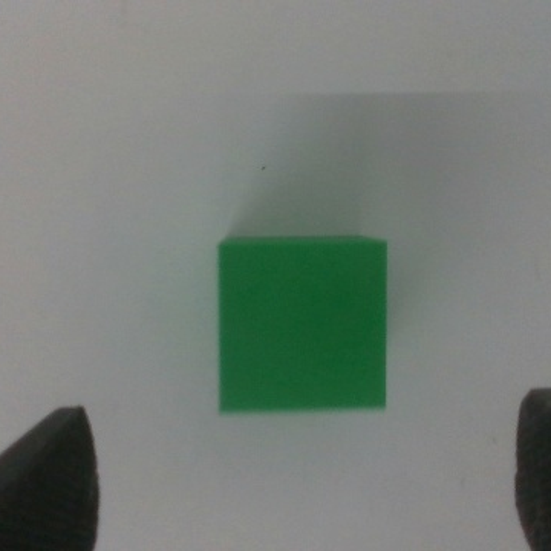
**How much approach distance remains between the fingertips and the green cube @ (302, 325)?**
Around 7.4 centimeters forward.

